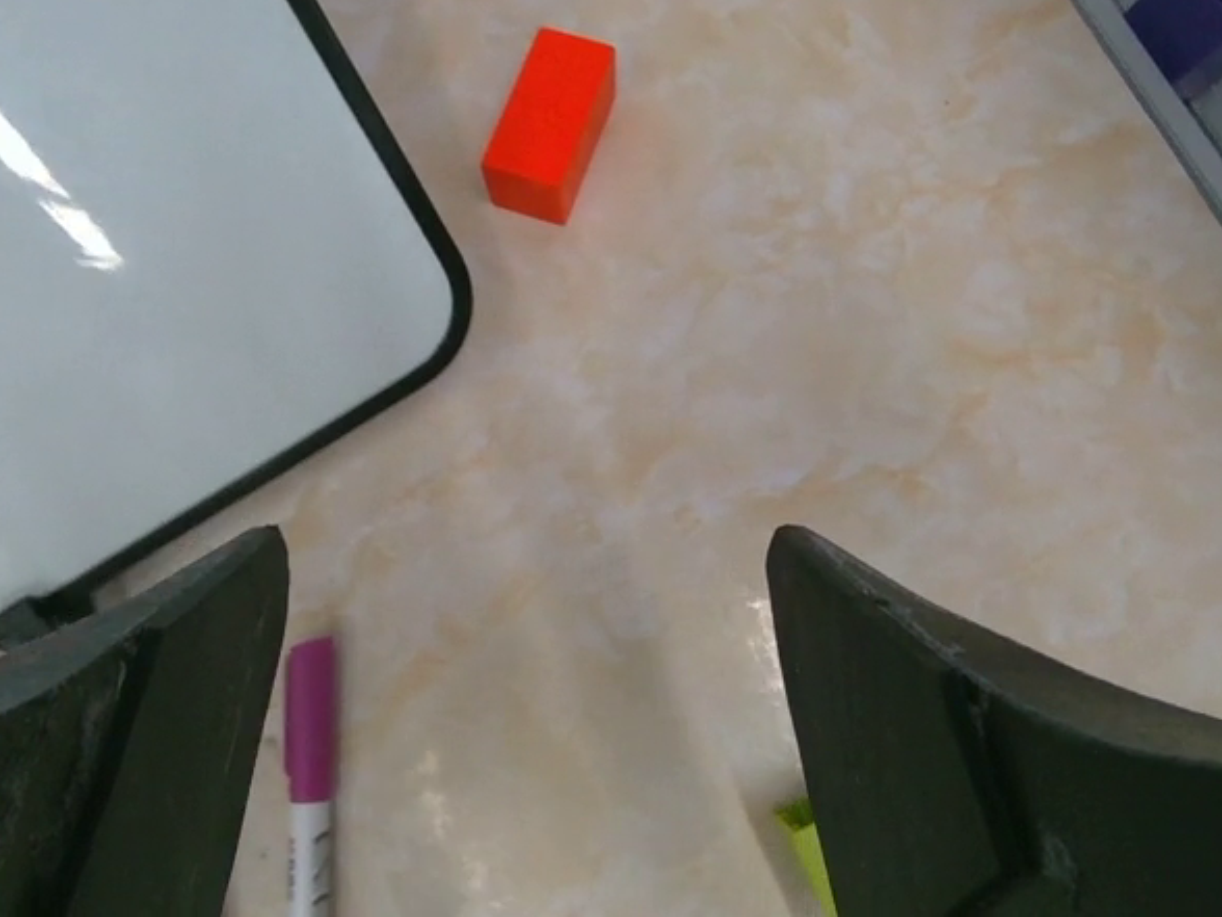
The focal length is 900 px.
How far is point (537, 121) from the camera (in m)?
0.26
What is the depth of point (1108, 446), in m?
0.25
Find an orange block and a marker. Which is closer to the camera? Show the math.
Orange block: pixel (564, 90), depth ≈ 26.5 cm
Marker: pixel (312, 697), depth ≈ 23.9 cm
Comparison: 23.9 < 26.5
Closer: marker
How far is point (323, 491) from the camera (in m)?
0.26
